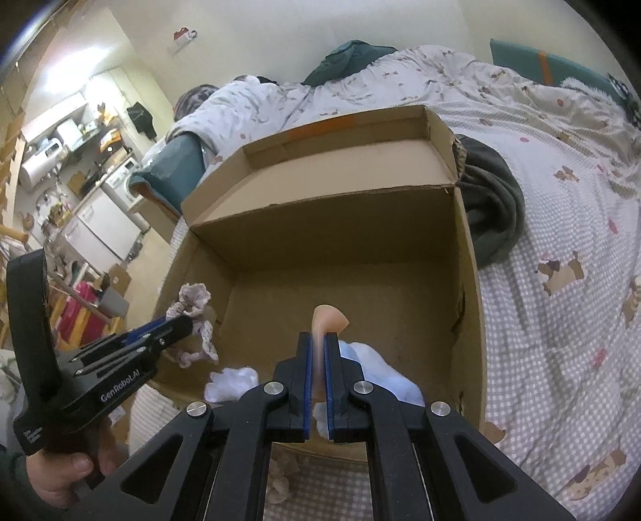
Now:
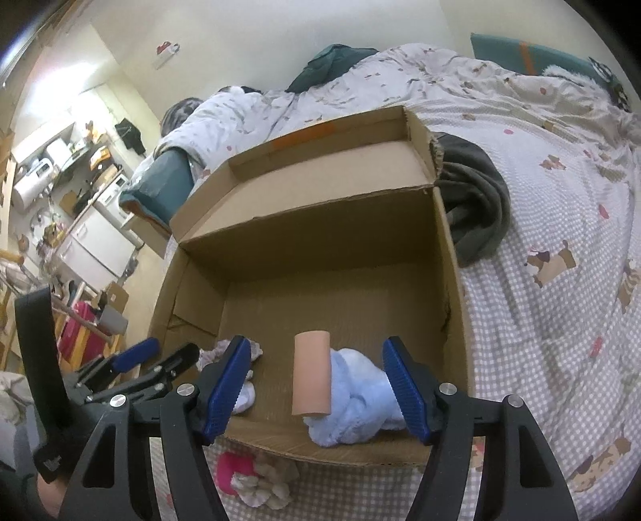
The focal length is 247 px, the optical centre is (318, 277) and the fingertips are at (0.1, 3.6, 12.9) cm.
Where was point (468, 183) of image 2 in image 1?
[486, 187]
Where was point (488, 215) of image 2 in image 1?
[503, 220]
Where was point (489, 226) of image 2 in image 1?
[503, 231]
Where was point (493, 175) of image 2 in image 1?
[510, 181]
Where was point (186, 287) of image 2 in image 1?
[194, 272]
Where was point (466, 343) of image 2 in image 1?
[484, 343]
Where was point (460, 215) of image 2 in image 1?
[475, 218]
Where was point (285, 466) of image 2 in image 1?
[286, 460]
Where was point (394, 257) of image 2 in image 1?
[408, 254]
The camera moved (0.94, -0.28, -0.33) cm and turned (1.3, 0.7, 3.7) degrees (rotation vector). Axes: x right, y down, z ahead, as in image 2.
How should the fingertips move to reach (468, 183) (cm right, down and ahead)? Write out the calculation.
Match in image 1: (486, 187)
Lens distortion: too large to triangulate
Depth by eye ≈ 21.7 cm
Right of the camera ≈ 16.3 cm
Down from the camera ≈ -10.2 cm
From the fingertips = (right, down, depth) - fingertips = (16.3, -10.2, 21.7) - (0.1, 3.6, 12.9) = (16.2, -13.8, 8.8) cm
Between the fingers? no
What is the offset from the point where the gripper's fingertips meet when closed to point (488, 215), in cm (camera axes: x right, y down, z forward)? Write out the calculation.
Match in image 1: (503, 220)
Lens distortion: too large to triangulate
Depth by eye ≈ 20.9 cm
Right of the camera ≈ 18.0 cm
Down from the camera ≈ -6.5 cm
From the fingertips = (right, down, depth) - fingertips = (18.0, -6.5, 20.9) - (0.1, 3.6, 12.9) = (17.9, -10.1, 8.0) cm
Between the fingers? no
